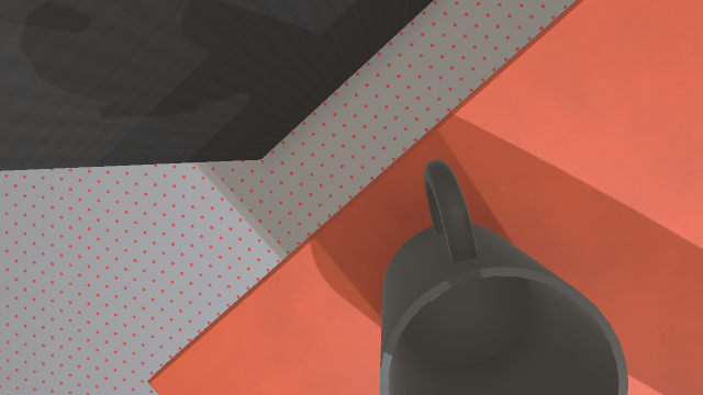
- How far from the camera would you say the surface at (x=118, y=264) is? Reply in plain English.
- The distance from the camera to the surface at (x=118, y=264) is 106 centimetres.
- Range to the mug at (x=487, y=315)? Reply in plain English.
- Seen from the camera, the mug at (x=487, y=315) lies at a depth of 26 centimetres.
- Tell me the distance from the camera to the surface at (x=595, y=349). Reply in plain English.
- The camera sees the surface at (x=595, y=349) at a depth of 18 centimetres.
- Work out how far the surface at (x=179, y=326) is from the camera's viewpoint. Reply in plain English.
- The depth of the surface at (x=179, y=326) is 107 centimetres.
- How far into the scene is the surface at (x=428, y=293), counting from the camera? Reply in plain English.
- The surface at (x=428, y=293) lies at roughly 16 centimetres from the camera.
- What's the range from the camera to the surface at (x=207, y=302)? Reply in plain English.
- Seen from the camera, the surface at (x=207, y=302) lies at a depth of 106 centimetres.
